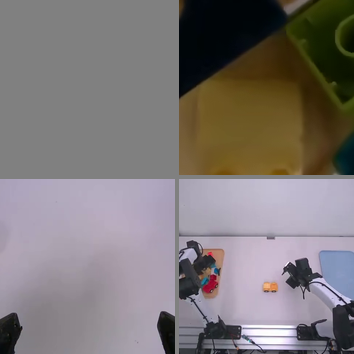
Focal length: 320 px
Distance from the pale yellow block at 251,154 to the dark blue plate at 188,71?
I get 4.7 cm.
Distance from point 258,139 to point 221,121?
I get 1.3 cm.
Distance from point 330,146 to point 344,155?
I get 0.8 cm.
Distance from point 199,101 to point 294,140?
I get 3.2 cm.
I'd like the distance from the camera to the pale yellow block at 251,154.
About 9.8 cm from the camera.
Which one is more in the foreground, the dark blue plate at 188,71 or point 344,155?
The dark blue plate at 188,71 is closest.
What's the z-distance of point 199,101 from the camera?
Roughly 10.2 cm.
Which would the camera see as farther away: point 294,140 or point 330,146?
That's point 330,146.
